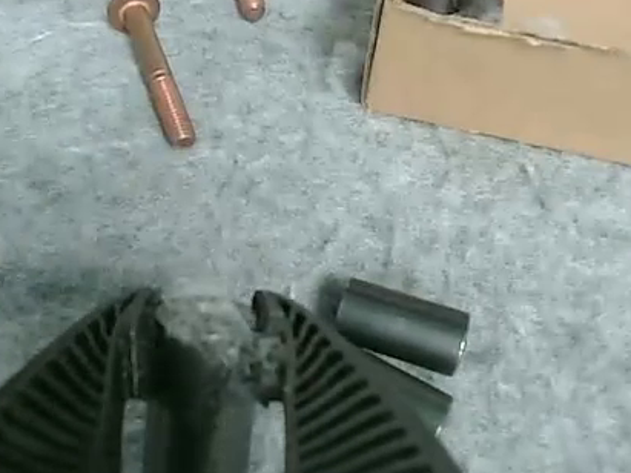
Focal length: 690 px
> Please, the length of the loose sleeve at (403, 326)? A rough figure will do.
4 cm.
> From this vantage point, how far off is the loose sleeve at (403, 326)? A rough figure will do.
18 cm.
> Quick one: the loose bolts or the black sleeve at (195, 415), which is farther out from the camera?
The loose bolts.
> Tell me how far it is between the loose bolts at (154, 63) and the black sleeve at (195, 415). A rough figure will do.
16 cm.
